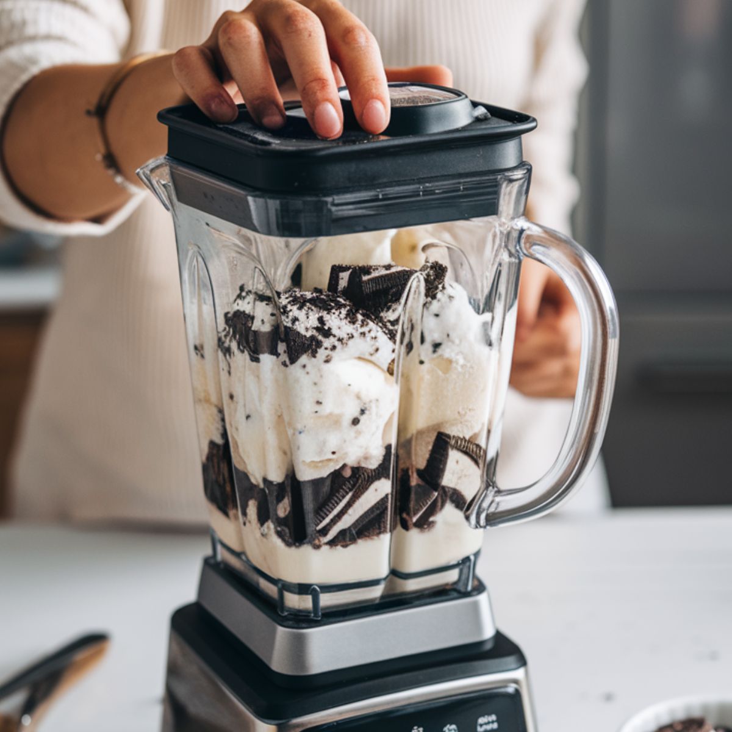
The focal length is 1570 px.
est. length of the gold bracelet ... 7 cm
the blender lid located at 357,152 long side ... 16 cm
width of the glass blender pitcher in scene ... 19 cm
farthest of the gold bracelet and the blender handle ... The gold bracelet
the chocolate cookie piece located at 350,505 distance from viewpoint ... 72 cm
